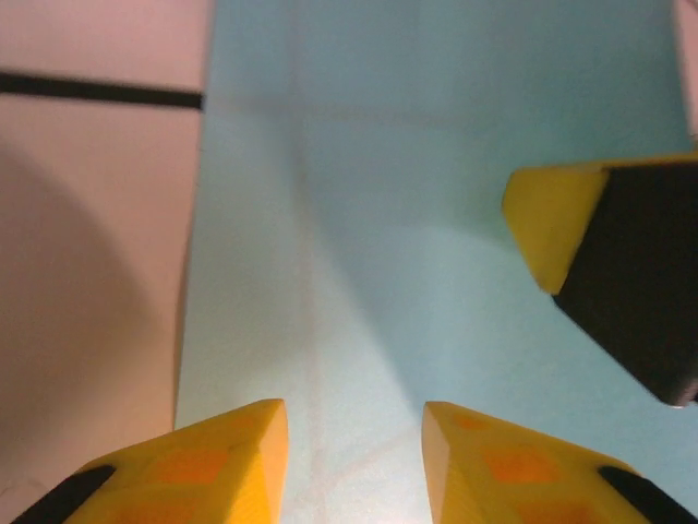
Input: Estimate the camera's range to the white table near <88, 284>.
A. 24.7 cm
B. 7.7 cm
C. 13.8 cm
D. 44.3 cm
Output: B. 7.7 cm
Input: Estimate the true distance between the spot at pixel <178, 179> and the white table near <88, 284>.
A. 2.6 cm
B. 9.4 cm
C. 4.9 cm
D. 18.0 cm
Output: A. 2.6 cm
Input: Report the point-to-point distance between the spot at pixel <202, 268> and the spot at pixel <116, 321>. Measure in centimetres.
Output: 1.9 cm.
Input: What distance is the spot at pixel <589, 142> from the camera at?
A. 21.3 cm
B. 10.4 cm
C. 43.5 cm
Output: A. 21.3 cm
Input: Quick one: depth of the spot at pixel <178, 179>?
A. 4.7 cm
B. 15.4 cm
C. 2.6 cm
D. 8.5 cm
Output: D. 8.5 cm
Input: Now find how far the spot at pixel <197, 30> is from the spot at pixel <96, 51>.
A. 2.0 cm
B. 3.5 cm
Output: A. 2.0 cm
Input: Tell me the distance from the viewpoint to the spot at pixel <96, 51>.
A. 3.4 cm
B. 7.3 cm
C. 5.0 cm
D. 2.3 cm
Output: B. 7.3 cm
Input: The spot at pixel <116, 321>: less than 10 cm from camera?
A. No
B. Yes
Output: B. Yes
